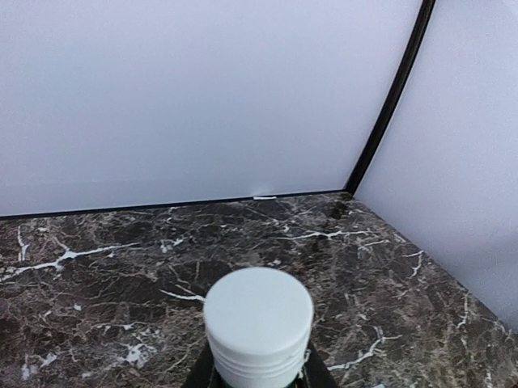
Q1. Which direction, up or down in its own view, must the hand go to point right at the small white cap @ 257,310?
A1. up

